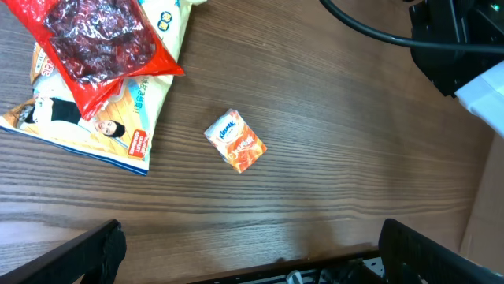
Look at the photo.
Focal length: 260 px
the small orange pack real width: 0.051 m
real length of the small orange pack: 0.073 m
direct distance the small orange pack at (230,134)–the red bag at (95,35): 0.173 m
